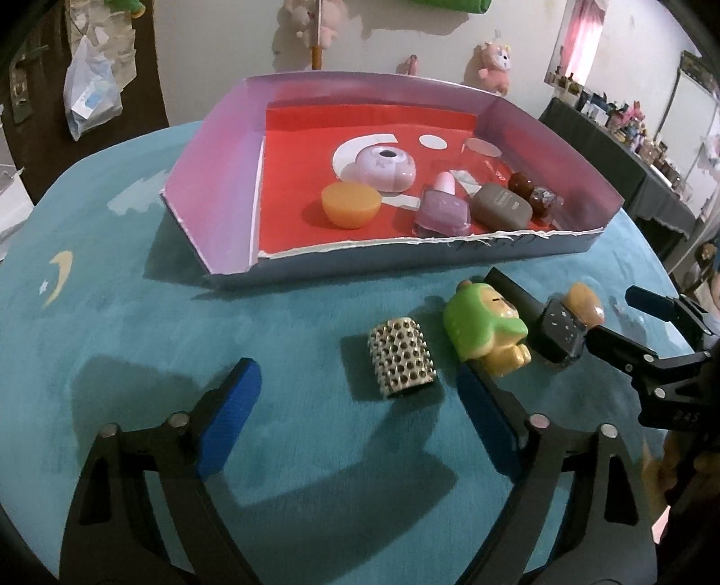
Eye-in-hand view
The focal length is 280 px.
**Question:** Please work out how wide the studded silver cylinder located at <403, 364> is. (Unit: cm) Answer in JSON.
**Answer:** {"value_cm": 2.3}

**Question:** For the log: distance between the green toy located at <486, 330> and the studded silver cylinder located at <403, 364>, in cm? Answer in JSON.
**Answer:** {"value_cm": 3.8}

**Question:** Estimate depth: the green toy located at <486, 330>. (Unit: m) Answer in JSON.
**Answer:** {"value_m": 0.106}

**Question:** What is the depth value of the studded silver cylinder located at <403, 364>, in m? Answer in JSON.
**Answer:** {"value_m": 0.105}

